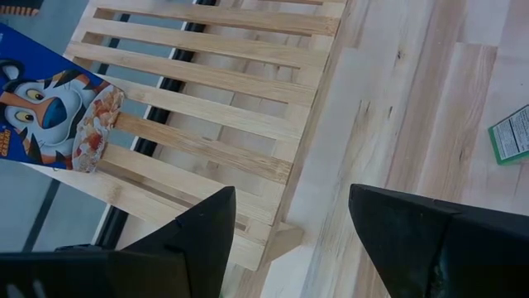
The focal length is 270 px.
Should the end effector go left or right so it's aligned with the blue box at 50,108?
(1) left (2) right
1
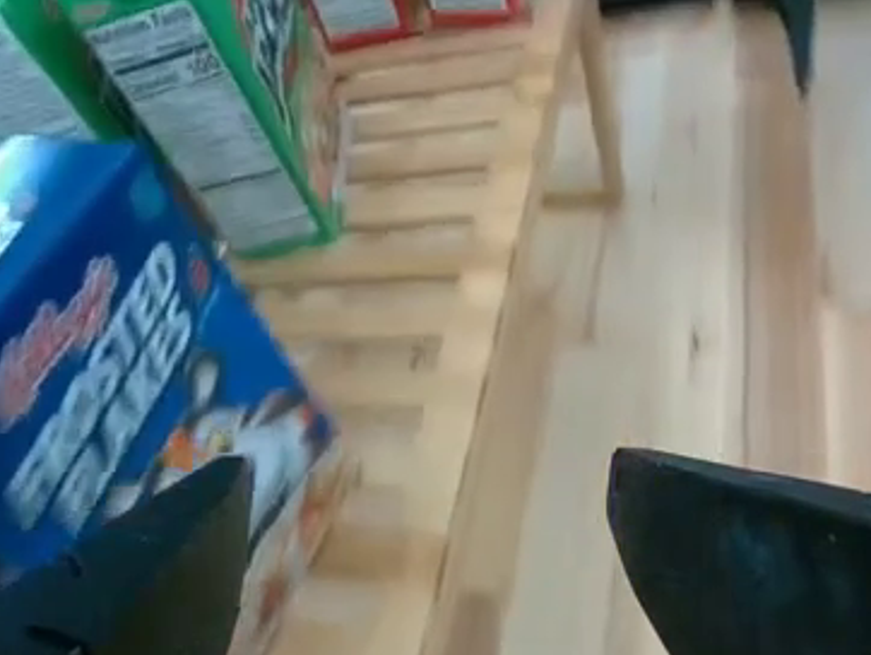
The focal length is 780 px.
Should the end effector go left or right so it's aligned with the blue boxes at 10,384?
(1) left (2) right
1
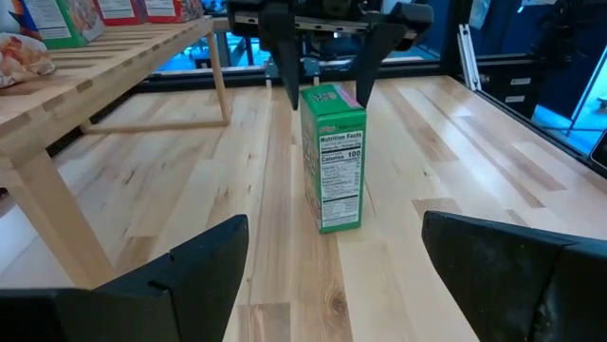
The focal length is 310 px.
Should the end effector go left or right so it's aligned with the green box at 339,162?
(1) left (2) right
2
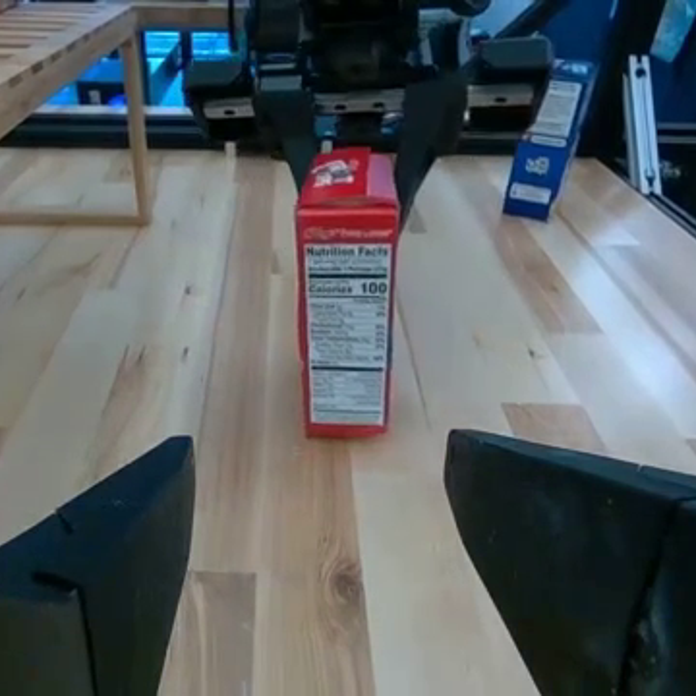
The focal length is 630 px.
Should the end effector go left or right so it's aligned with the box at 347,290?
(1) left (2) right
2
